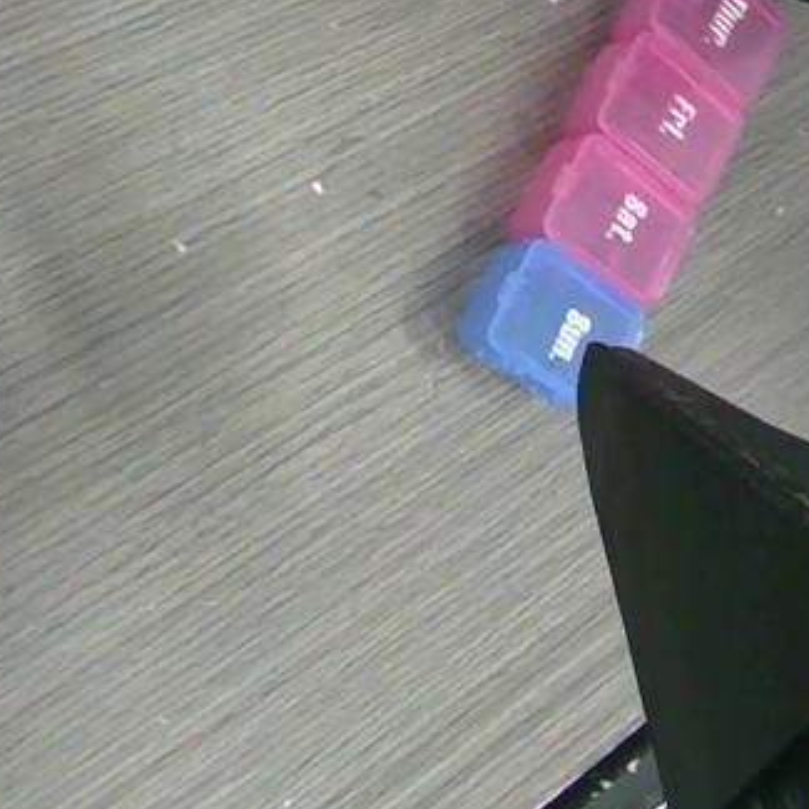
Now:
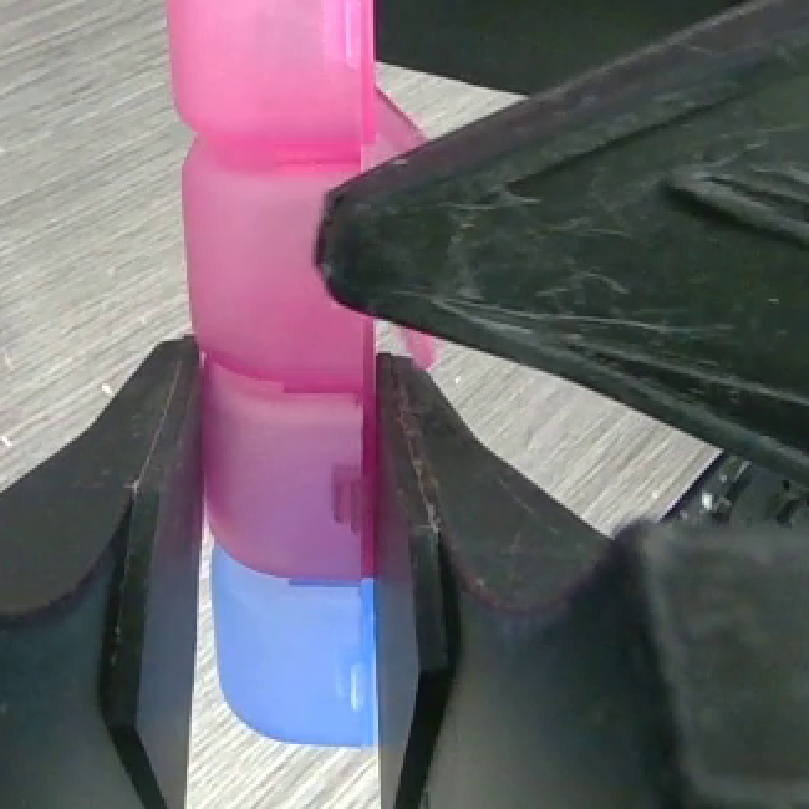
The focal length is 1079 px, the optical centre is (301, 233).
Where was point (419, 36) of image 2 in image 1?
moved
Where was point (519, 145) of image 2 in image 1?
moved
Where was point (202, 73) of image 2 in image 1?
moved
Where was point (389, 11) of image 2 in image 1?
moved
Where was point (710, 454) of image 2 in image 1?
out of view
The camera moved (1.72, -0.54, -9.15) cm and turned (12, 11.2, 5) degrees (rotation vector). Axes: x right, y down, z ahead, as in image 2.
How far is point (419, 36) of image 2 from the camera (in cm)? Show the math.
Same point in image 1: it moved, so can't triangulate
Depth by eye: about 18.0 cm
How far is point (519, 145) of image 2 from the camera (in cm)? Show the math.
Same point in image 1: it moved, so can't triangulate
Depth by eye: about 10.2 cm
